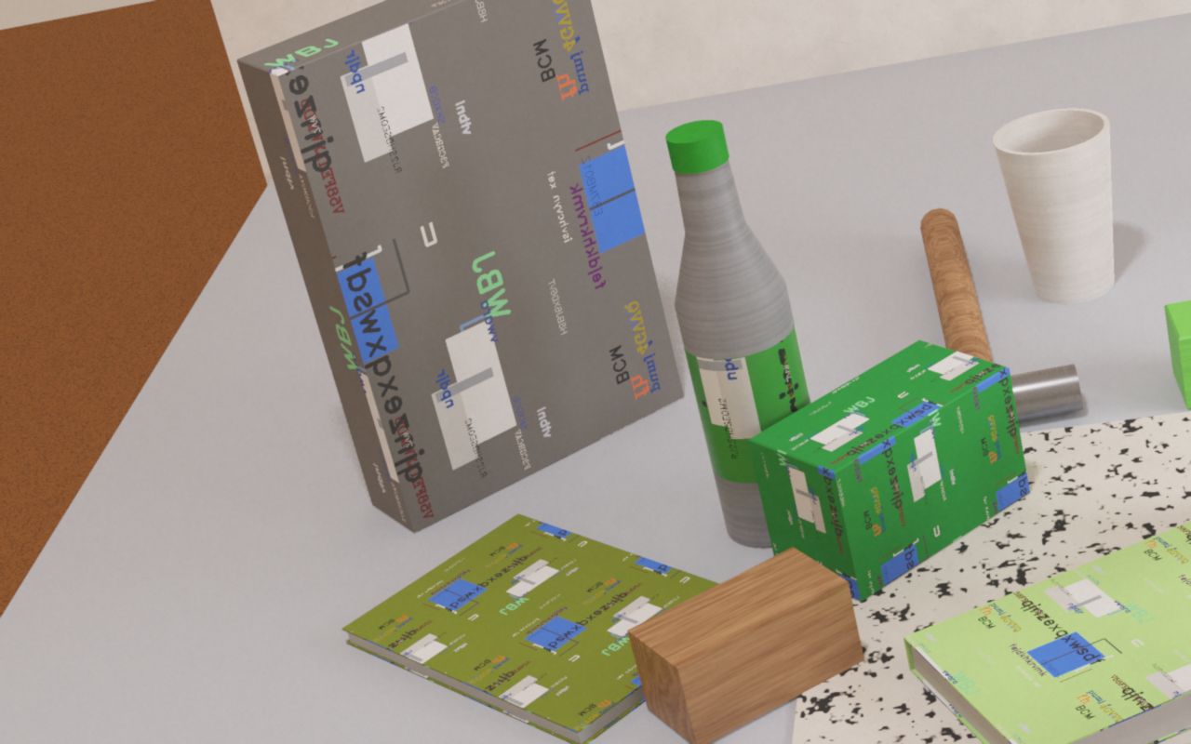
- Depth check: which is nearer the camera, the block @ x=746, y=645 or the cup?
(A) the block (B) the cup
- (A) the block
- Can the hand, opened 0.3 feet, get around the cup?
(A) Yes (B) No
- (A) Yes
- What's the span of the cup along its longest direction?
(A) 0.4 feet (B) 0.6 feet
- (A) 0.4 feet
